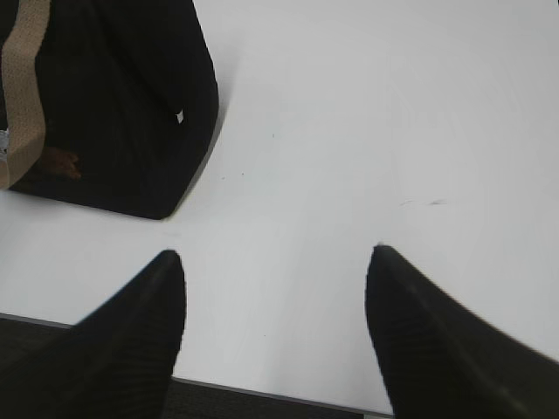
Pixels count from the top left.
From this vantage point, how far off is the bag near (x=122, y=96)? 31.7 cm
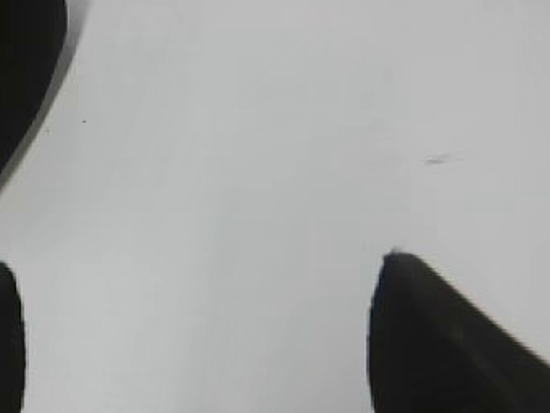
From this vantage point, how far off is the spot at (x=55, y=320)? 37.2 cm
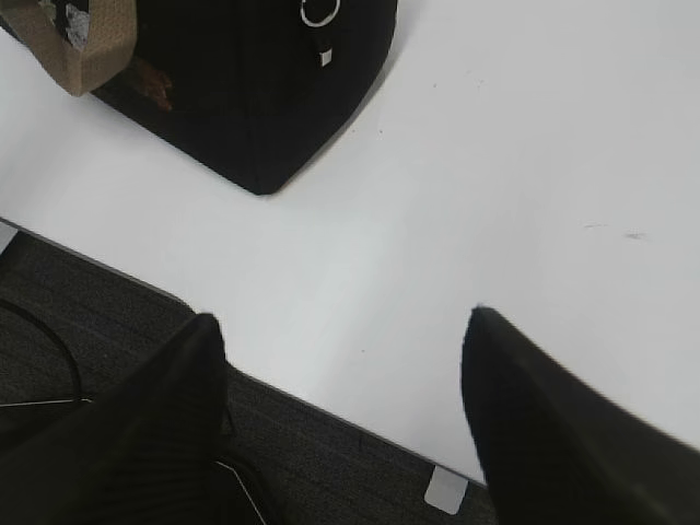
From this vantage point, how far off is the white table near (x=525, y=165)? 39.5 cm
